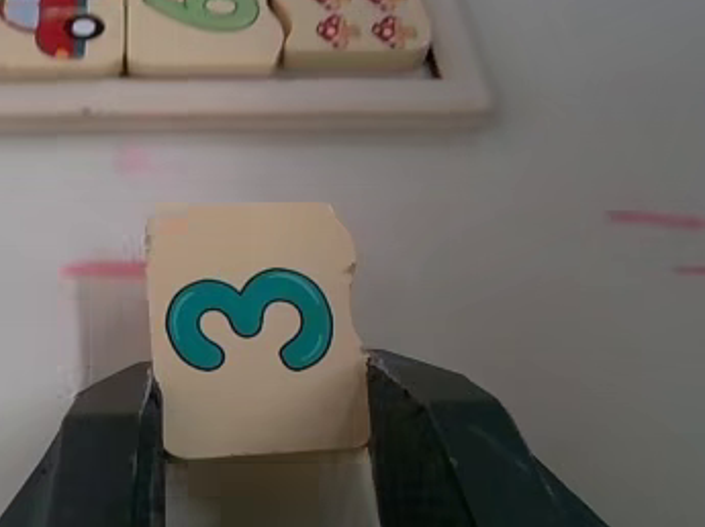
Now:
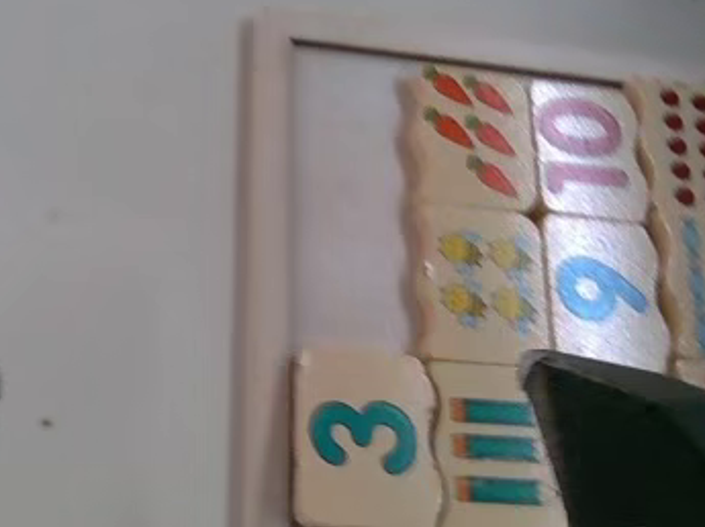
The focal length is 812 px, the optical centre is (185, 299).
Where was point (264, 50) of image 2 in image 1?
out of view
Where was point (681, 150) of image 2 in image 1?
out of view
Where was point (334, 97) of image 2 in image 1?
out of view
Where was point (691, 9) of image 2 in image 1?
out of view
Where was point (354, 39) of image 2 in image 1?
out of view
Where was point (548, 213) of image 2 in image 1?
out of view
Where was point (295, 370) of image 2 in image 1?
out of view
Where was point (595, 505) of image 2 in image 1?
on the gripper
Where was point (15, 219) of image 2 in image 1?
out of view
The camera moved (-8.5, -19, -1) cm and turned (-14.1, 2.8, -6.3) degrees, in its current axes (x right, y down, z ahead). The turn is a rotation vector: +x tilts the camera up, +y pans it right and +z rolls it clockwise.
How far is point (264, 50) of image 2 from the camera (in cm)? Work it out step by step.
Same point in image 1: out of view, so can't triangulate
Estimated depth ~ 18.8 cm
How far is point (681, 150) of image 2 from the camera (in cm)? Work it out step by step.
Same point in image 1: out of view, so can't triangulate
Estimated depth ~ 19.2 cm
